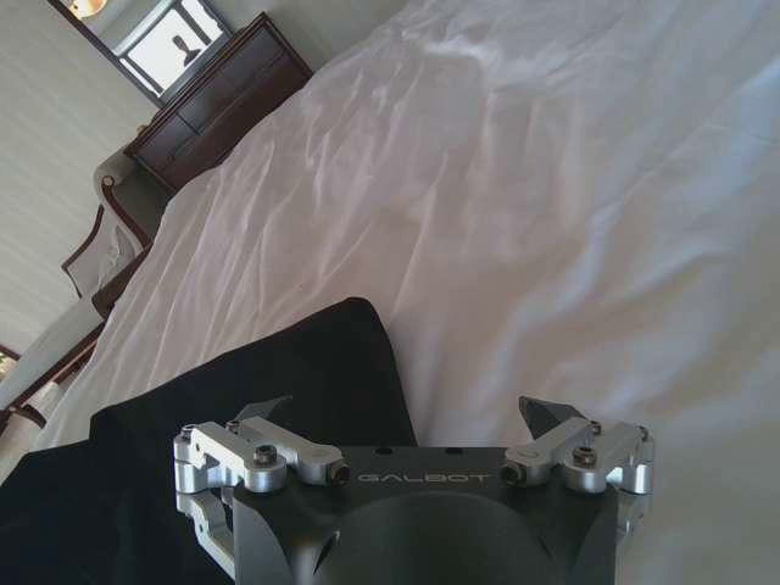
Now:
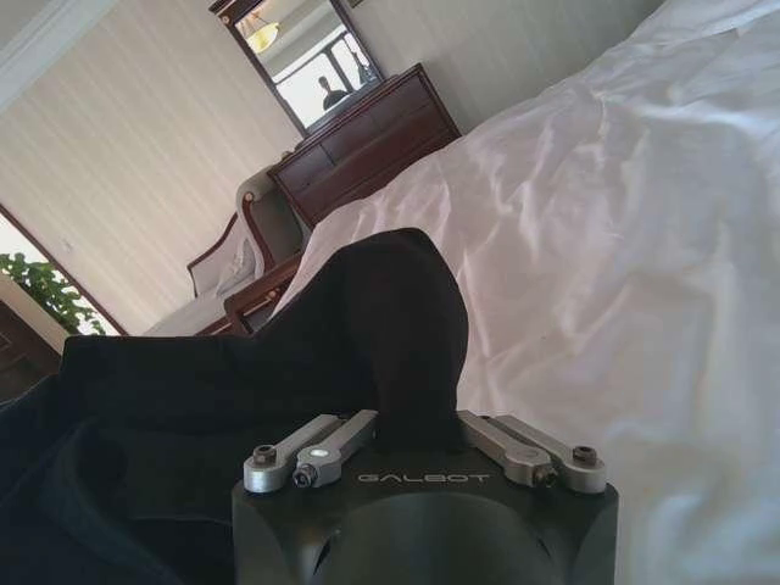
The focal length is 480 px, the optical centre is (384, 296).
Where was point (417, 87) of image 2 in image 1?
[266, 38]
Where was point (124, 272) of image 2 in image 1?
out of view
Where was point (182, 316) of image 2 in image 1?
[67, 320]
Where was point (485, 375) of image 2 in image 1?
[253, 331]
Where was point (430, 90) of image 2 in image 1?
[281, 40]
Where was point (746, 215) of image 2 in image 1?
[459, 143]
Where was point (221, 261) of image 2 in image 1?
[97, 254]
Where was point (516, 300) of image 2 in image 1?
[293, 253]
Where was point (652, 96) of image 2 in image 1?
[436, 32]
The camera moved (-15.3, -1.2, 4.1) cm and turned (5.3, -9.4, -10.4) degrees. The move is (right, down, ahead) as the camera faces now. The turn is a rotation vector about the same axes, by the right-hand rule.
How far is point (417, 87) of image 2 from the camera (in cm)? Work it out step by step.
Same point in image 1: (266, 38)
Lens distortion: small
Without the rotation = (266, 38) rotated by (-5.3, 9.4, 10.4) degrees = (391, 88)
Disparity in x = 391 - 417 = -26 px
Pixels from centre = 391 - 384 = 7 px
Depth = (focal length * move right - pixels from centre * move ahead) / disparity = (480 * (-15.3) - 7 * 4.1) / (-26) = (-7344 - 28.7) / (-26) = -7372.7 / (-26) = 283.6 cm
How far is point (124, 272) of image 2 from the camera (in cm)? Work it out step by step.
Same point in image 1: out of view, so can't triangulate
Depth ≈ 395.2 cm
